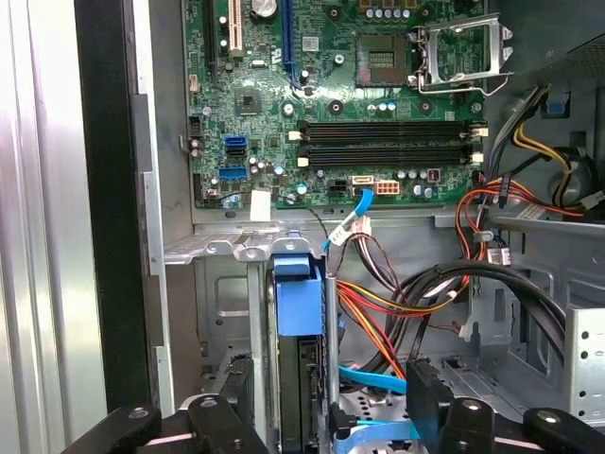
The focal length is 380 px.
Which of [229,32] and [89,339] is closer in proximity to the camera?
[229,32]

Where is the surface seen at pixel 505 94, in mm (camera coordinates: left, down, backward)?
(-178, -120, -324)

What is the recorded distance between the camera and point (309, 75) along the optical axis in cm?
30.7

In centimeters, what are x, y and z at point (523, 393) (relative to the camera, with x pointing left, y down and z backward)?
(-16.5, 12.1, -27.6)

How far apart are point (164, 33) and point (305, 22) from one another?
0.116 m

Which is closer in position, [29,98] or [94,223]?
[94,223]

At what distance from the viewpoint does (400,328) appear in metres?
0.283

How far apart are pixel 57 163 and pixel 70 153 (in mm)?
14

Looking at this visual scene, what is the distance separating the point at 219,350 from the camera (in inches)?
13.27

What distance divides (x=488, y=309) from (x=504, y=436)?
0.695 ft

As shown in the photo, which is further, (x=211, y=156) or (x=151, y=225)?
(x=211, y=156)

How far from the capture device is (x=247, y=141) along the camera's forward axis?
1.009 feet

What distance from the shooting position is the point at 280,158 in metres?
0.311

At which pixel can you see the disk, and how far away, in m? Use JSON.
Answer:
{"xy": [300, 312], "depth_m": 0.179}

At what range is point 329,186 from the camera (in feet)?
1.008

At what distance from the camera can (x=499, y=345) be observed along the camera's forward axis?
30.3 centimetres

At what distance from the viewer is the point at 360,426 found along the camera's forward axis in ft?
0.516

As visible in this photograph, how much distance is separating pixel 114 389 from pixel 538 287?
0.804ft
